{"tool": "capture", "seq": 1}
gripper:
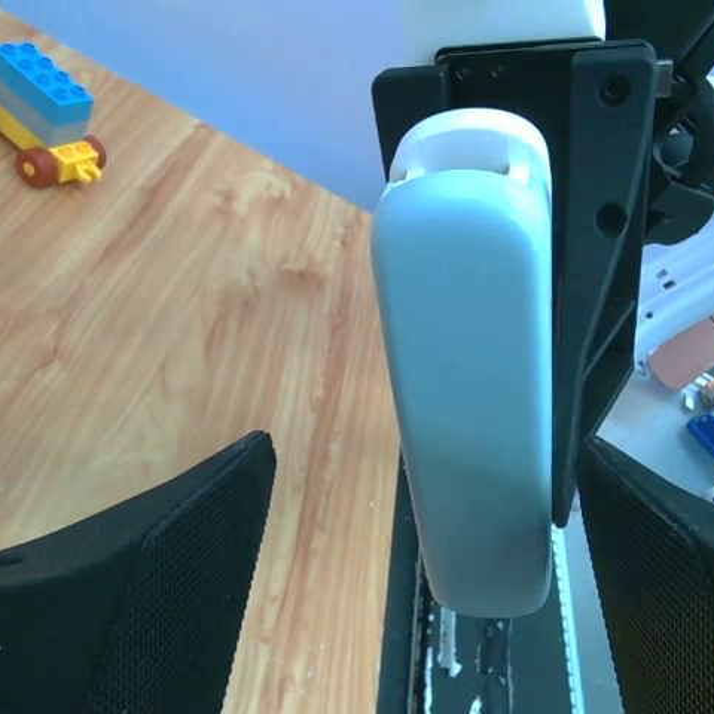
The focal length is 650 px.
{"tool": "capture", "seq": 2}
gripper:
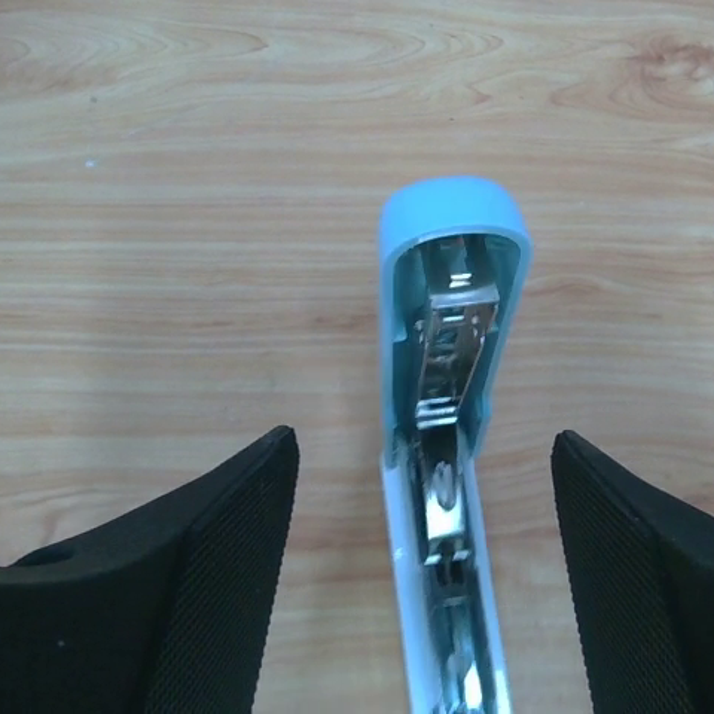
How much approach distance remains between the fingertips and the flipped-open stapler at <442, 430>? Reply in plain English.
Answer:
Approximately 1.7 centimeters.
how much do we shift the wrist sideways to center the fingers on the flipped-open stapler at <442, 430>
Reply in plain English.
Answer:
Maybe 0.5 centimeters to the right.
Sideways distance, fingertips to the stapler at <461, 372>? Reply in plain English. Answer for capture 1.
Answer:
Close to 0.7 centimeters to the right.
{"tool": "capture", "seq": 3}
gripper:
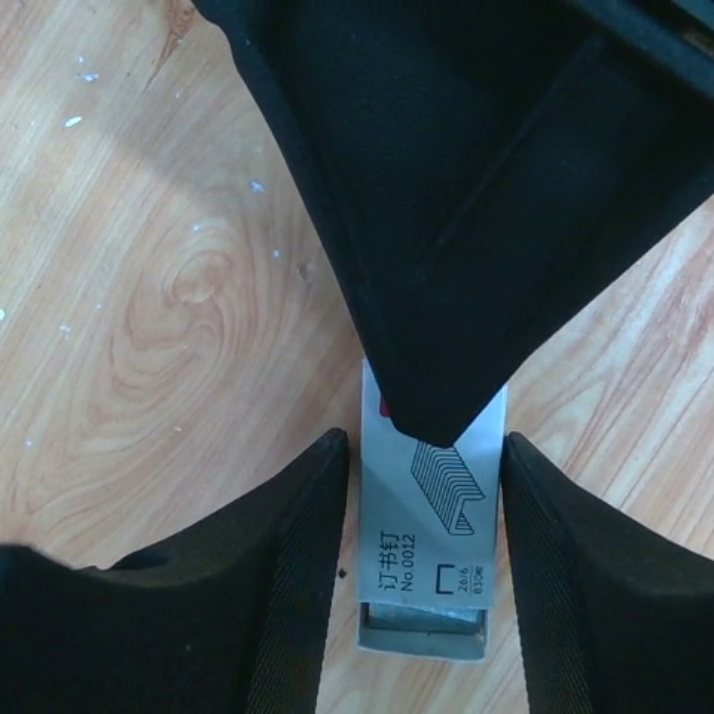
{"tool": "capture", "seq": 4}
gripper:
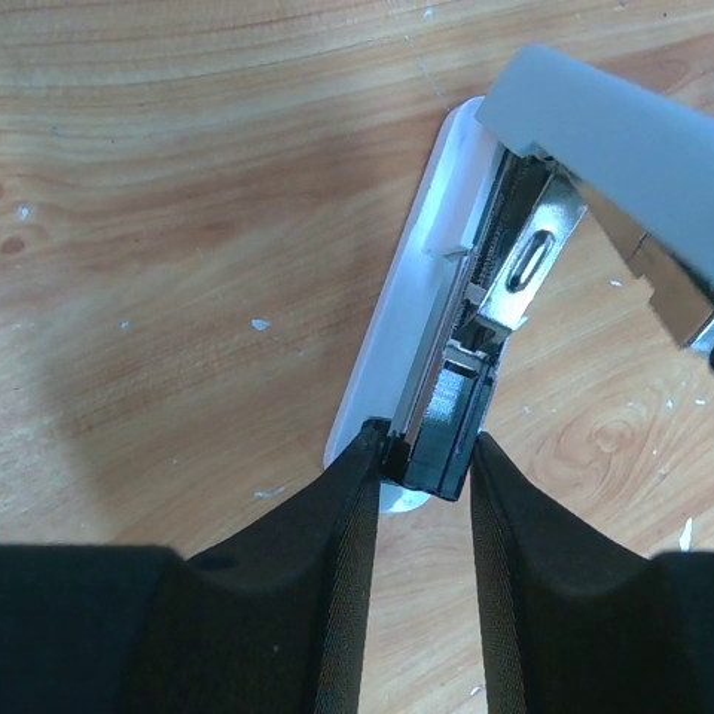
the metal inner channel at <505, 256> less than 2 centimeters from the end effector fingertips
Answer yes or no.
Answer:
no
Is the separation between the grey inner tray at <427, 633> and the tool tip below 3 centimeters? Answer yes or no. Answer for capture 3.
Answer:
no
